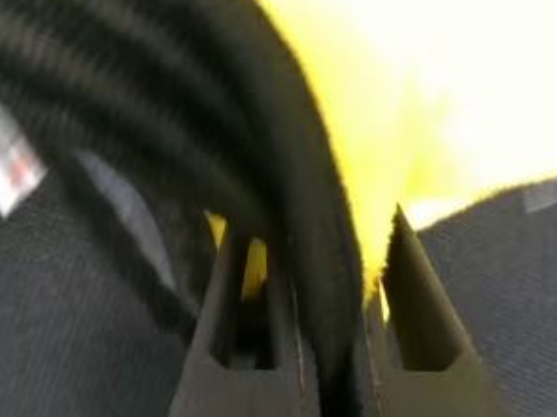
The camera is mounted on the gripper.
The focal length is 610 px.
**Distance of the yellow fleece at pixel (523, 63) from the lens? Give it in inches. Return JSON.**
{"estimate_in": 5.3}

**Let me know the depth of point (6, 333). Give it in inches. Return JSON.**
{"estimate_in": 5.0}

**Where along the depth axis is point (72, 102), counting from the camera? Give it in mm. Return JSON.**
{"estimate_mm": 106}

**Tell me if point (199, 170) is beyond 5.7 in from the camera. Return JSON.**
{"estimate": false}

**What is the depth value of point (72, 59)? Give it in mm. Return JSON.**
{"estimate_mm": 102}

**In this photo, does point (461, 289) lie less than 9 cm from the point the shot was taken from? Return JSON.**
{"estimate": false}

